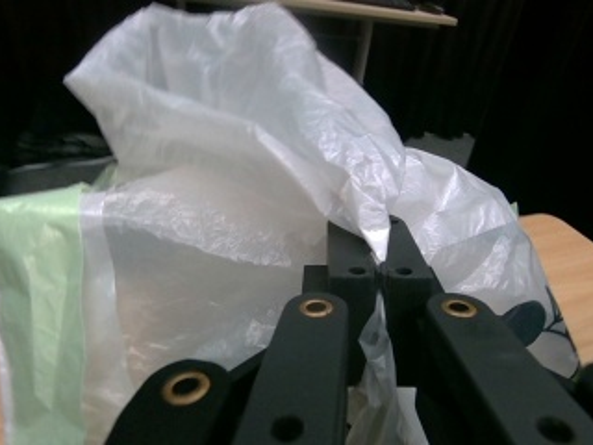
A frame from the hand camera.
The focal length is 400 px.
Q: Judging from the image, how far is the spot at pixel 475,47 from the spot at pixel 547,423 (feet)? Just the number.
A: 8.0
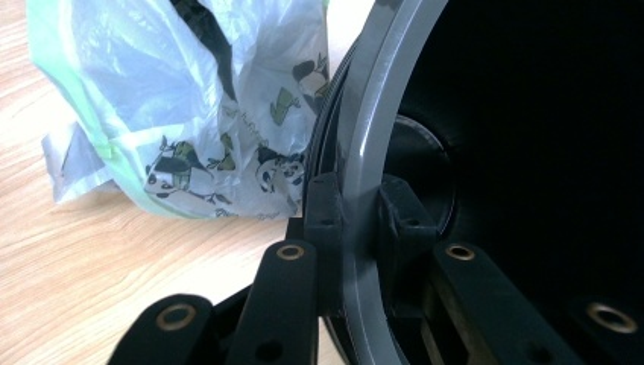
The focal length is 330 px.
Q: Judging from the image, how far is the plastic bag at 189,114 from the spot at pixel 76,193 (feet)? Just the number.
A: 0.6
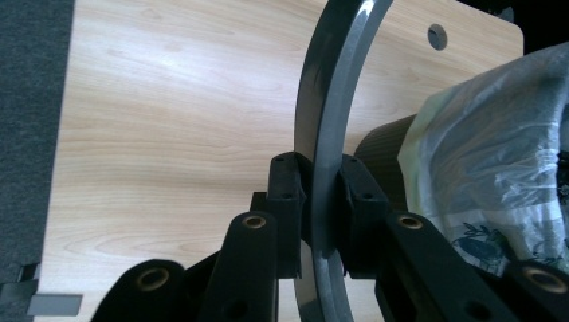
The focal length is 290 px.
Q: Judging from the image, how far is the spot at pixel 341,118 from the spot at pixel 498,36 (feet)? Just the number.
A: 2.3
